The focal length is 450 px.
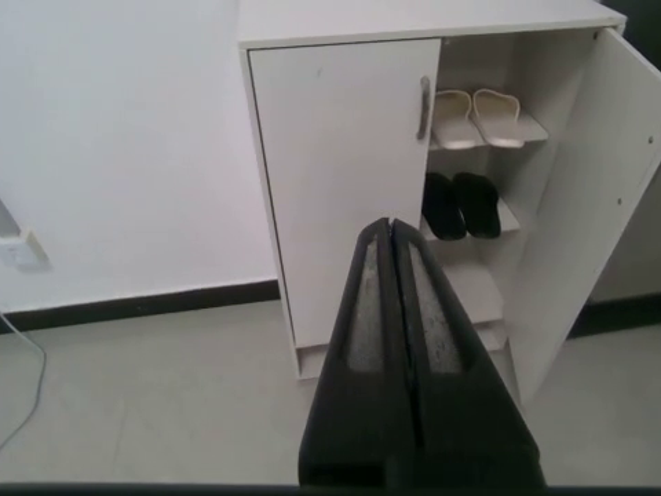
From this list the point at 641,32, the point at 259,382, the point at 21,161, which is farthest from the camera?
the point at 259,382

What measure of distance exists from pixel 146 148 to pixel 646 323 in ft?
4.677

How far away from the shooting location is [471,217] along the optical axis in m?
1.020

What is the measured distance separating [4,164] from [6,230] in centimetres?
17.7

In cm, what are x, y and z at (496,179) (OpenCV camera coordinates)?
(41.3, -17.0, 111.8)

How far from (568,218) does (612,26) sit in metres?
0.332

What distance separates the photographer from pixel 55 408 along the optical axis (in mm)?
1164

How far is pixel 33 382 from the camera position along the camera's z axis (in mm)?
1217

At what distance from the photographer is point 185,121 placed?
0.997 m

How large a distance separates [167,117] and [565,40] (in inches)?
31.30

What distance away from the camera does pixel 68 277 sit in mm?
1233

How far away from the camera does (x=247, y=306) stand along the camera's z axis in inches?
54.04

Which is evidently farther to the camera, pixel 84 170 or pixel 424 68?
pixel 84 170

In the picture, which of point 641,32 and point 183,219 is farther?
point 183,219

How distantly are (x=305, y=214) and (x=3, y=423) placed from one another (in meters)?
0.959

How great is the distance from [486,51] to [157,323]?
3.682ft

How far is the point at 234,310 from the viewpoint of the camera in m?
1.362

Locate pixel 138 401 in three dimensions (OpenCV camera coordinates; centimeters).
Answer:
(-48.9, 39.2, 116.9)

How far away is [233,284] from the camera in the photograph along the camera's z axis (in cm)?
132.8

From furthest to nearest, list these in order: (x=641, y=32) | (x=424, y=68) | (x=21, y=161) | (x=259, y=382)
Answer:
(x=259, y=382) > (x=21, y=161) > (x=641, y=32) > (x=424, y=68)

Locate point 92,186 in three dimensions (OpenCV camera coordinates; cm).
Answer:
(-54.8, -14.0, 107.1)

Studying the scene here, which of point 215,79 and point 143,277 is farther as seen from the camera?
point 143,277

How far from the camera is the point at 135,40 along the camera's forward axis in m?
0.885
